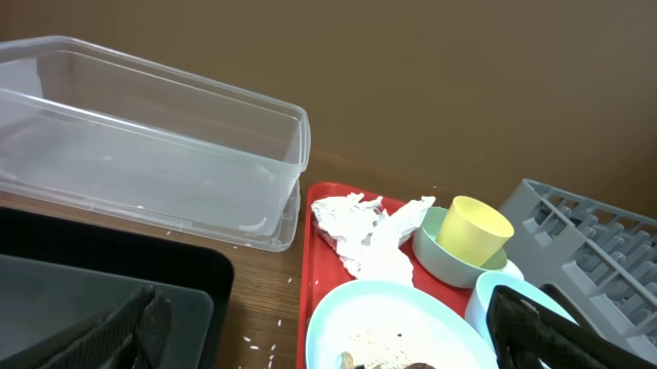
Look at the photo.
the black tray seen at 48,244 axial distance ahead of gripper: 14.0cm.
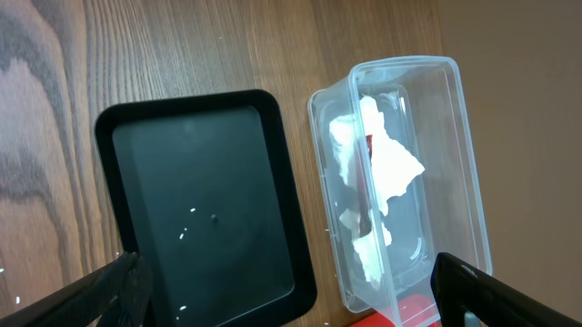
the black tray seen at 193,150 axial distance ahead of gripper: 24.1cm.
